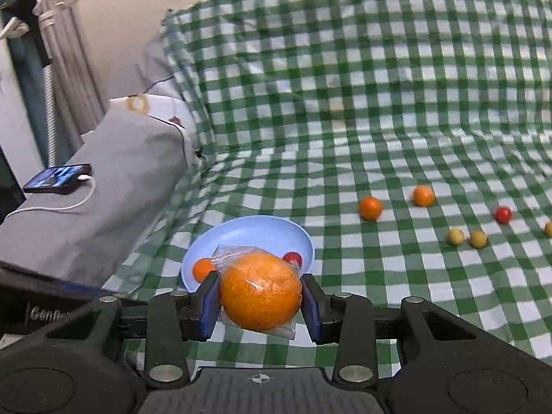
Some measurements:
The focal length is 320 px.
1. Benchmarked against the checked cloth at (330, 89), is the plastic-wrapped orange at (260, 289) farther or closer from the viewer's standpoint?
closer
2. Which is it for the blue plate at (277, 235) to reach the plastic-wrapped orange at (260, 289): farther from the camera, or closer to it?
closer
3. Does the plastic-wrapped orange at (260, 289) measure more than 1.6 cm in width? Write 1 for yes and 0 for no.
1
